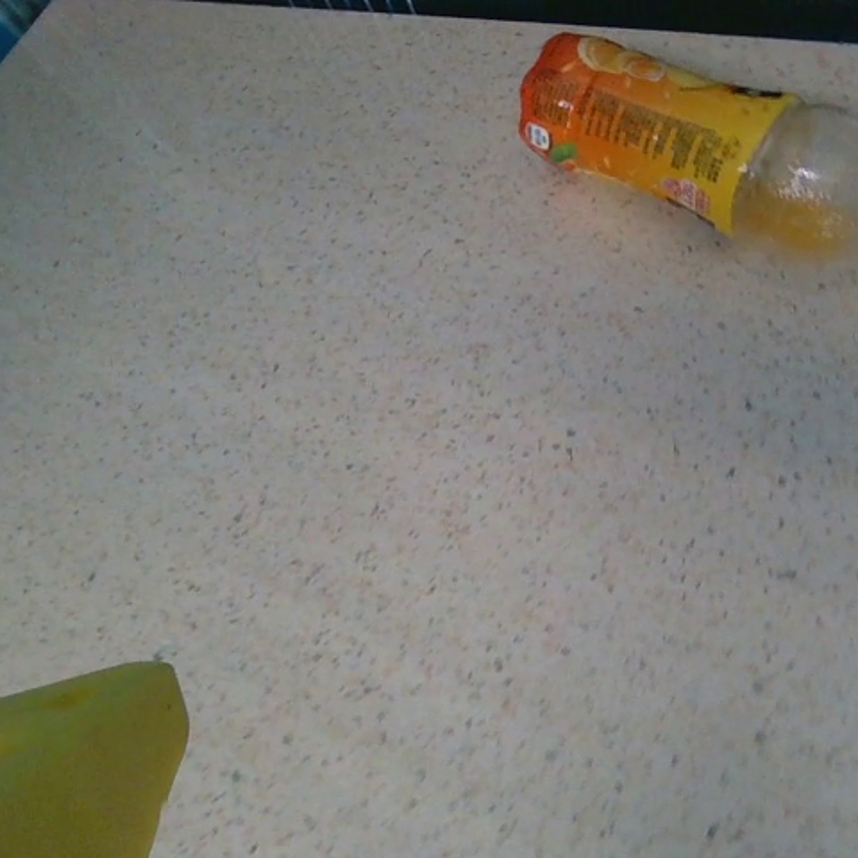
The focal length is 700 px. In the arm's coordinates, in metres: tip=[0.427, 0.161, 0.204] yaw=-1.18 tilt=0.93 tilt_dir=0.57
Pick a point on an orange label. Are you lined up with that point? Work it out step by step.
Orange label: at (619, 115)
Going straight down, the gripper lands at: (644, 744)
Gap right in the image ≈ 0.016 m (measured parallel to the ground, though from here the point appears left of the landing spot)
Gap up in the image ≈ 0.256 m
Image right, in the arm's axes = (cos(yaw), sin(yaw)) = (cos(-1.18), sin(-1.18)) = (0.381, -0.925)
Image up, in the arm's axes = (-sin(yaw), cos(yaw)) = (0.925, 0.381)
Move = gap right * image right + gap up * image up = 0.016 * (0.381, -0.925) + 0.256 * (0.925, 0.381) = (0.243, 0.083) m
Goal = tip + move = (0.427, 0.161) + (0.243, 0.083) = (0.670, 0.244) m
Distance to move = sqrt(0.243^2 + 0.083^2) = 0.257 m
Lined up (within 0.02 m)? 0.257 >= 0.02, so no
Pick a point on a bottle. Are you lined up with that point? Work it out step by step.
Bottle: at (787, 174)
Going straight down, the gripper lands at: (644, 744)
Gap right in the image ≈ 0.080 m
Gap up in the image ≈ 0.210 m
Image right, in the arm's axes = (cos(yaw), sin(yaw)) = (cos(-1.18), sin(-1.18)) = (0.381, -0.925)
Image up, in the arm's axes = (-sin(yaw), cos(yaw)) = (0.925, 0.381)
Move = gap right * image right + gap up * image up = 0.080 * (0.381, -0.925) + 0.210 * (0.925, 0.381) = (0.225, 0.006) m
Goal = tip + move = (0.427, 0.161) + (0.225, 0.006) = (0.652, 0.167) m
Distance to move = sqrt(0.225^2 + 0.006^2) = 0.225 m
Lined up (within 0.02 m)? 0.225 >= 0.02, so no
